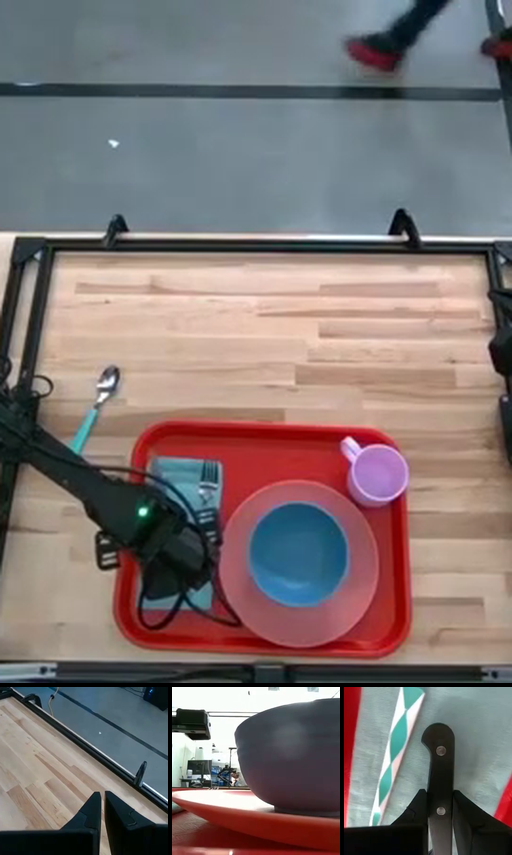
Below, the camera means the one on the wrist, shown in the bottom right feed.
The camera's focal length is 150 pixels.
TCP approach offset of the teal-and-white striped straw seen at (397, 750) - 1.4 cm
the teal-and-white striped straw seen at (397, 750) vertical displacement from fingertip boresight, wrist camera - up by 3.2 cm
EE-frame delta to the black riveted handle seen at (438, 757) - left by 0.4 cm; up by 3.0 cm; forward by 0.2 cm
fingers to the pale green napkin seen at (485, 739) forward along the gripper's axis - 1.3 cm
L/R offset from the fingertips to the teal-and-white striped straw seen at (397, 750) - left by 3.5 cm
